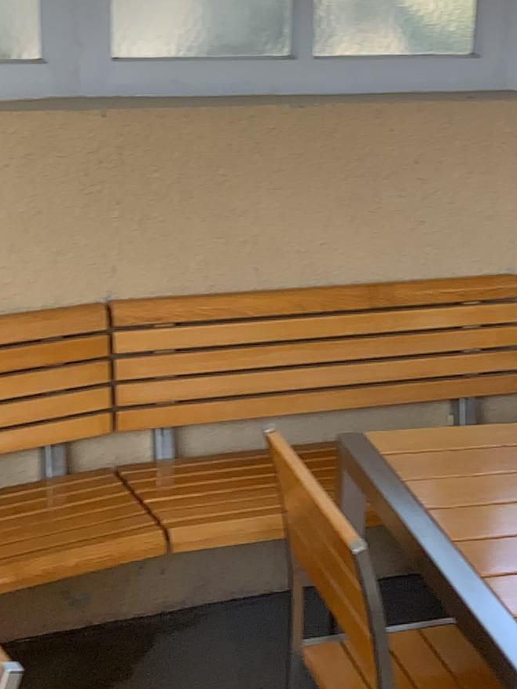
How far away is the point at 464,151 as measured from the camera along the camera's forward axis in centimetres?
313

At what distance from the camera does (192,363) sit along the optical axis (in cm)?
299

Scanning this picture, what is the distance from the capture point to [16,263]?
9.33ft

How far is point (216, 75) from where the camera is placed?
2.94 m

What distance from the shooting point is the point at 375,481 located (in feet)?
7.24

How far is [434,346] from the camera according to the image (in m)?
3.18

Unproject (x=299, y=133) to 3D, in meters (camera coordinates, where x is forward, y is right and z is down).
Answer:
(2.99, 0.10, -0.51)

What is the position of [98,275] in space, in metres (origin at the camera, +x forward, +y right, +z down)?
(2.93, -0.37, -0.16)

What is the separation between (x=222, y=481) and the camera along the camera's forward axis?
2.93m

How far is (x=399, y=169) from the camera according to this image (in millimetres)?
3098

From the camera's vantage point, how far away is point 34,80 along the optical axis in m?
2.82
